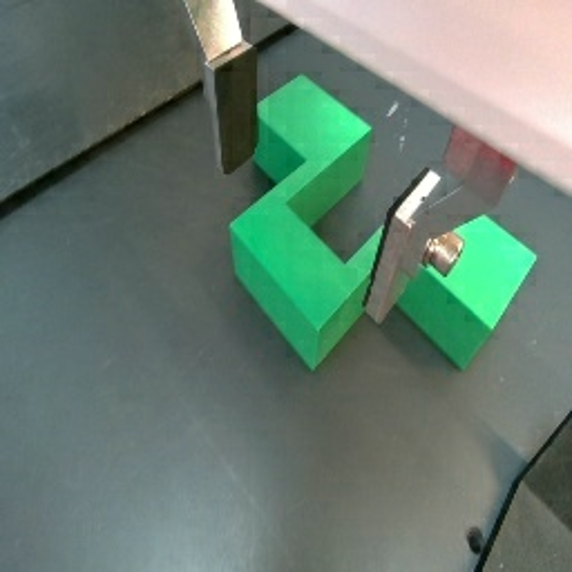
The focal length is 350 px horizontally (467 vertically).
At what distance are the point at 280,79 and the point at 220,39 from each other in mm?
158

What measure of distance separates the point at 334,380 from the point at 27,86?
0.738 ft

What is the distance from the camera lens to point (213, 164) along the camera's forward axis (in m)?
0.237

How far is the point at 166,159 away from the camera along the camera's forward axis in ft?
0.786

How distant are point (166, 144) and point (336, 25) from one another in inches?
7.87

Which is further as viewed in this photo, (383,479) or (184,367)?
(184,367)

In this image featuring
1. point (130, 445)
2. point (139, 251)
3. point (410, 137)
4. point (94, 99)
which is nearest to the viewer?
point (130, 445)

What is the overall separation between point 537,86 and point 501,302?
0.386 ft

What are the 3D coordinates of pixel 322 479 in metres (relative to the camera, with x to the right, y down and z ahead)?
(0.019, 0.061, 0.149)

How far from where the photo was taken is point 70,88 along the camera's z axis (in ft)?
0.736

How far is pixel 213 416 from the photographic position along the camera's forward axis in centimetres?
16.0

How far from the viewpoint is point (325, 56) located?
301 mm

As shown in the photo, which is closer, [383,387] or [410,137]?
[383,387]

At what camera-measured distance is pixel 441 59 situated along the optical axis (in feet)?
0.204

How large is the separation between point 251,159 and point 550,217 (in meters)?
0.195

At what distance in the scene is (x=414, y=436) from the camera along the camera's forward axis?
0.157m

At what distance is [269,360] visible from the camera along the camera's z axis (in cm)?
17.3

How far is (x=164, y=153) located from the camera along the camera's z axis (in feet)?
0.797

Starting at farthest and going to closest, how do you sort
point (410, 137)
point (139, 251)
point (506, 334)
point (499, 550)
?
1. point (410, 137)
2. point (139, 251)
3. point (506, 334)
4. point (499, 550)

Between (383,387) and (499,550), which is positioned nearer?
(499,550)

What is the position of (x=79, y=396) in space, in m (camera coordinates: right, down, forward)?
(-0.094, 0.038, 0.164)

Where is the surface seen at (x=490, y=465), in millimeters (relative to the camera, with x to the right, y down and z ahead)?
(93, 58, 152)

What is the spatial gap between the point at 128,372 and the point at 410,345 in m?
0.141
